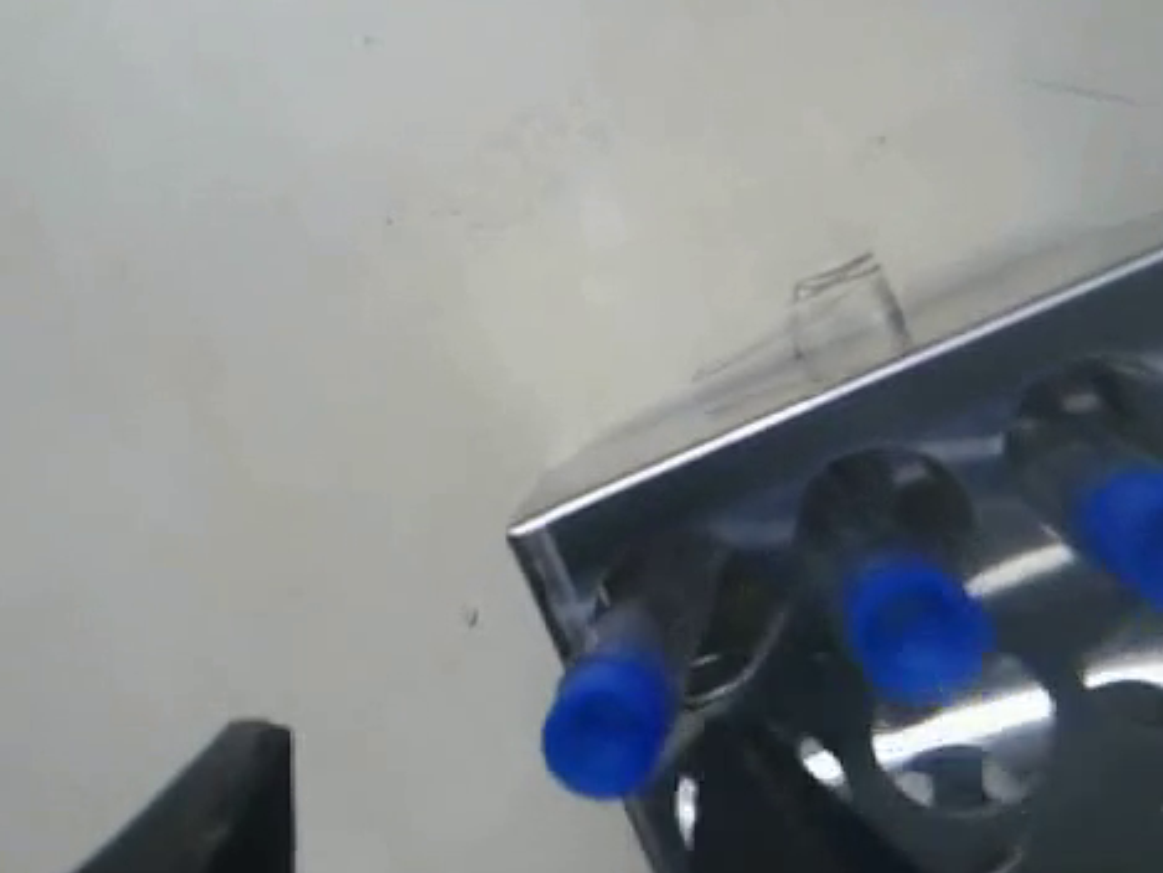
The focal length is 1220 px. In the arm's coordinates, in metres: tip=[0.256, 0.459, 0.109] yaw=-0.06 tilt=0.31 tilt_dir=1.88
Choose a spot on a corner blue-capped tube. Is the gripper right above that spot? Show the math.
Corner blue-capped tube: pixel (606, 720)
Going straight down, the gripper lands at: (557, 612)
Gap right in the picture ≈ 0.010 m
Gap up in the picture ≈ 0.012 m (as if seen from straight overhead; perspective puts the point's pixel below the landing spot)
Picture right, in the arm's axes = (cos(yaw), sin(yaw)) = (cos(-0.06), sin(-0.06)) = (0.998, -0.060)
Picture up, in the arm's axes = (-sin(yaw), cos(yaw)) = (0.060, 0.998)
Move = gap right × picture right + gap up × picture up = 0.010 × (0.998, -0.060) + 0.012 × (0.060, 0.998) = (0.011, 0.011) m
Goal = tip + move = (0.256, 0.459) + (0.011, 0.011) = (0.267, 0.470) m
Length of the move = √(0.011² + 0.011²) = 0.016 m
Lined up (within 0.02 m)? 0.016 < 0.02, so yes
